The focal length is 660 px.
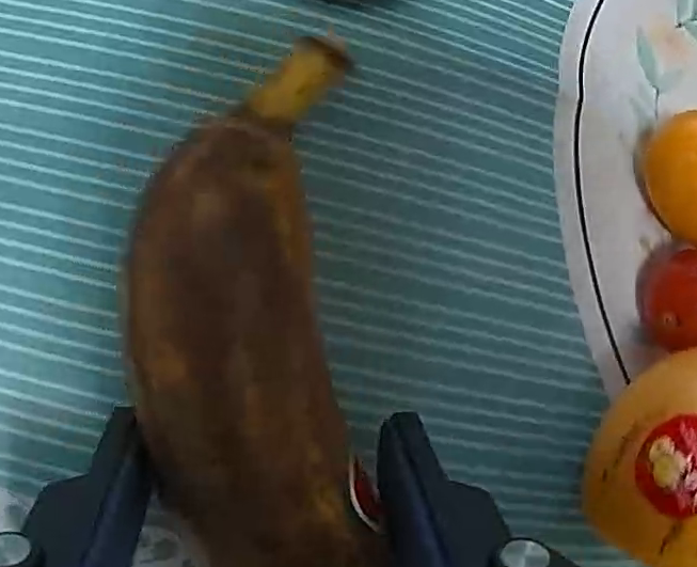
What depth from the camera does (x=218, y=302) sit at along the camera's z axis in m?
0.096

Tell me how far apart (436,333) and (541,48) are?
3.20 inches

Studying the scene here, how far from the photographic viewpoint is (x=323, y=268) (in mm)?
139

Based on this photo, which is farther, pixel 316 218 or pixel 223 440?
pixel 316 218

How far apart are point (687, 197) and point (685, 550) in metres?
0.082

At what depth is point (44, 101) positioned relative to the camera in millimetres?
126

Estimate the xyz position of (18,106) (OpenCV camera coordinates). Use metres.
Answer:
(-0.070, -0.038, 0.124)

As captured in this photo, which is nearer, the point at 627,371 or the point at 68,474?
the point at 68,474

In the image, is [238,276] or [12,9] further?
[12,9]

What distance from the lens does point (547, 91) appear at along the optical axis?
16.0 centimetres

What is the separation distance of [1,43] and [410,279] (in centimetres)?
10.6

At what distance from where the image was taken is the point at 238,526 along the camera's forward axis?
9.4cm

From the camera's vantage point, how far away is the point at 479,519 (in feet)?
0.280

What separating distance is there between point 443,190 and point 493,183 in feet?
0.044

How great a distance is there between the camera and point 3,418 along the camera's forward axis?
11.7cm

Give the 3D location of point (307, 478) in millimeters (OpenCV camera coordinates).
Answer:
(-5, 29, 94)

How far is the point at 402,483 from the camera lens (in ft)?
0.315

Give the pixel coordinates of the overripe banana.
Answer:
(250, 386)
